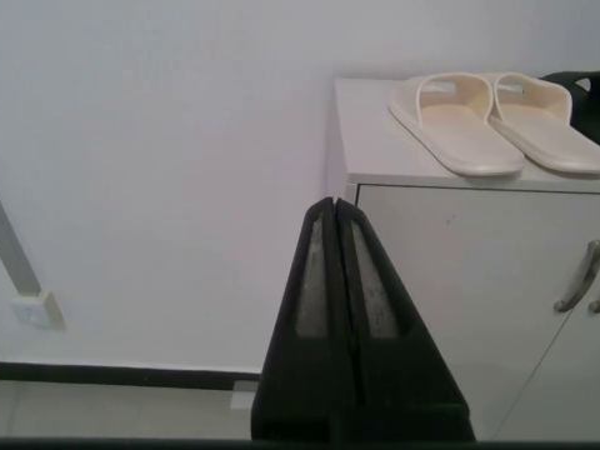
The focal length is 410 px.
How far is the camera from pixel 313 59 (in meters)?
0.500

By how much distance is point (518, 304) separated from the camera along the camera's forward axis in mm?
380

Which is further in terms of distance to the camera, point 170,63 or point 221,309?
point 221,309

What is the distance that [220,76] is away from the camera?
509 millimetres

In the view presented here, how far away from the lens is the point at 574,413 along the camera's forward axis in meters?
0.495

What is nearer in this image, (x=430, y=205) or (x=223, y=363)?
(x=430, y=205)

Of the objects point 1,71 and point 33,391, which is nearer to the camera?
point 1,71

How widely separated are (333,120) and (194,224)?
29.7 centimetres

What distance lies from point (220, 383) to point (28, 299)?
1.300ft

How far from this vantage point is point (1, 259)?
0.648 metres

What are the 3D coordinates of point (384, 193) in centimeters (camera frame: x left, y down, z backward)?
(-6.2, -2.4, -30.2)

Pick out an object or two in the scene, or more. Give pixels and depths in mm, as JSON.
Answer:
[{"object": "cabinet", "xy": [465, 250], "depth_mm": 338}]

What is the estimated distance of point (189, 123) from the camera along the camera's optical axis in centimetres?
54.0

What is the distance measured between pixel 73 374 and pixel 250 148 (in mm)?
639

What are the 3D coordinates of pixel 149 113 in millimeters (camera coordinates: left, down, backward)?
(198, -147, -532)

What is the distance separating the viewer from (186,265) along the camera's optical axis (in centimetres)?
67.7

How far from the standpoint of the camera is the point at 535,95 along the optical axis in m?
0.378

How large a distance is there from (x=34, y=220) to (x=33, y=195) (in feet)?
0.152
